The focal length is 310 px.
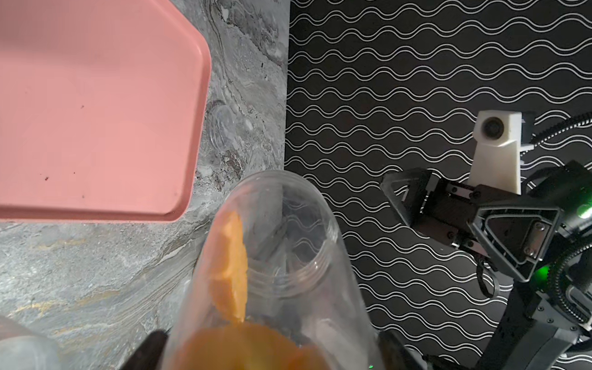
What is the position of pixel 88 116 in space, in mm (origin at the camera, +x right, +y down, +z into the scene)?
(-177, -55, 247)

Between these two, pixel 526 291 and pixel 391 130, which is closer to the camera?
pixel 526 291

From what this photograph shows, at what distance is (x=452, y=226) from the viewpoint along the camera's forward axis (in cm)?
34.7

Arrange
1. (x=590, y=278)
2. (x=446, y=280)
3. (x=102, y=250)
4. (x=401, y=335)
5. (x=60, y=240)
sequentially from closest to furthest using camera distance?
(x=60, y=240) → (x=102, y=250) → (x=590, y=278) → (x=446, y=280) → (x=401, y=335)

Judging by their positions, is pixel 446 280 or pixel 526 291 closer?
pixel 526 291

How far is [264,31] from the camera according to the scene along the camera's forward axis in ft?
1.883

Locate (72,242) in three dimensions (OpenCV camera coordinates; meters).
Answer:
(-0.191, 0.046, 0.248)

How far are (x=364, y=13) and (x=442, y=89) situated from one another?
0.236 meters

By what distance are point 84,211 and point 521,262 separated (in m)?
0.388

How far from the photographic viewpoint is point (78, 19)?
22.8 centimetres

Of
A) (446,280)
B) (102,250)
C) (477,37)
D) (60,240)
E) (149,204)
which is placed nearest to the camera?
(60,240)

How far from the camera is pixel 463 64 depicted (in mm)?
660

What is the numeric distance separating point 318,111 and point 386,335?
69.4 centimetres

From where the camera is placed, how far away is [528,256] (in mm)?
290

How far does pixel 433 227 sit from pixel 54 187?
14.83 inches

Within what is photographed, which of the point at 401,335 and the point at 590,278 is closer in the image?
the point at 590,278

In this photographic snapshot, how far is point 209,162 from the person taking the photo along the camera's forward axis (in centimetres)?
43.7

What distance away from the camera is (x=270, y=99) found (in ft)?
2.072

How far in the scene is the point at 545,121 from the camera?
63.2 centimetres

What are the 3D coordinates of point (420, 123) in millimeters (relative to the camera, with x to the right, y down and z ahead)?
(272, -130, 699)

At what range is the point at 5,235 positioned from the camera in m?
0.199

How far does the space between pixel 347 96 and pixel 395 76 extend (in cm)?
11.2

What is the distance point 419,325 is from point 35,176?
0.802 meters
